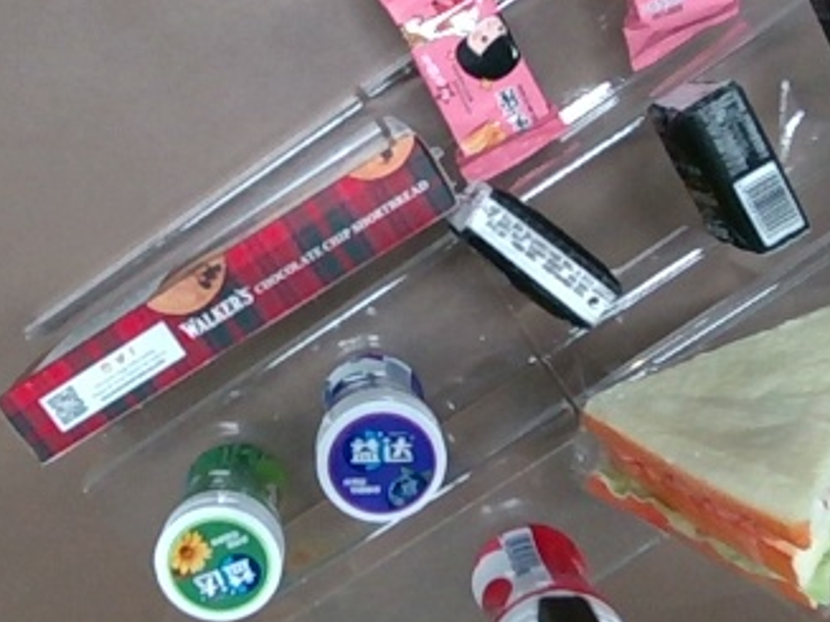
From the wrist camera's view, on which side of the gripper, left or right, could another object sit while sharing the sandwich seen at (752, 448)'s side?
right
Seen from the camera, to align the gripper with the sandwich, should I move the sandwich right or left?
left
